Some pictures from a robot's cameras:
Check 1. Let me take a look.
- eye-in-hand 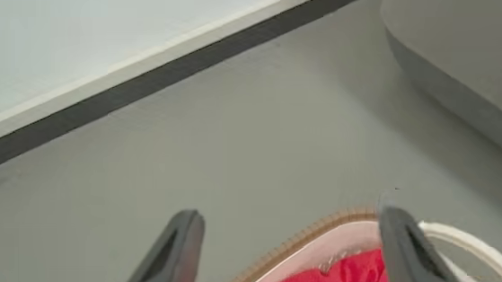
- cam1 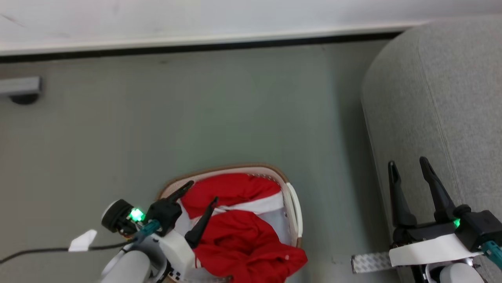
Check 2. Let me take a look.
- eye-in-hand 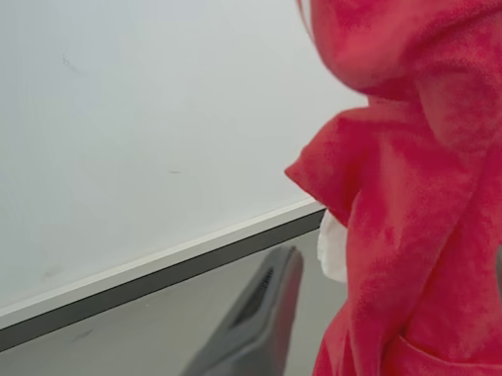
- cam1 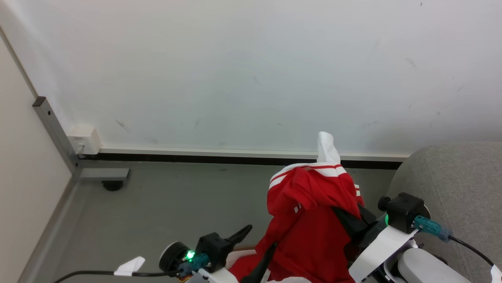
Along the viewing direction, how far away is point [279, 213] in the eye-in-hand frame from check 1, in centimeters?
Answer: ~53.3 cm.
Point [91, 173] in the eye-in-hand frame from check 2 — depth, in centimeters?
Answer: ~72.0 cm.
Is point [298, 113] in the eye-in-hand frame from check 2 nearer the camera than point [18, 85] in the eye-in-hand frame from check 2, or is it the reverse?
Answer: Point [18, 85] in the eye-in-hand frame from check 2.
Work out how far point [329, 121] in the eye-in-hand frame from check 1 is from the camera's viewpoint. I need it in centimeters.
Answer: ~63.2 cm.
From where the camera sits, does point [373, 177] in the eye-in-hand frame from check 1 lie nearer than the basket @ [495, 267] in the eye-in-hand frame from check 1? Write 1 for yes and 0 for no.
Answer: 0
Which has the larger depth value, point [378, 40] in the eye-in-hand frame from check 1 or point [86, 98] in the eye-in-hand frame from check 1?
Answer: Point [378, 40] in the eye-in-hand frame from check 1.
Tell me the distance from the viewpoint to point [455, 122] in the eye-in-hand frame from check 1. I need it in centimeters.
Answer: ~60.8 cm.
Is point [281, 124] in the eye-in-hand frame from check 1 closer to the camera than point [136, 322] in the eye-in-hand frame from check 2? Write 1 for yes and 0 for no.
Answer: 1
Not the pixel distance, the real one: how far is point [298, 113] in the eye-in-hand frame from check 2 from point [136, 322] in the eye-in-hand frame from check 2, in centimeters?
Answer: ~40.6 cm.
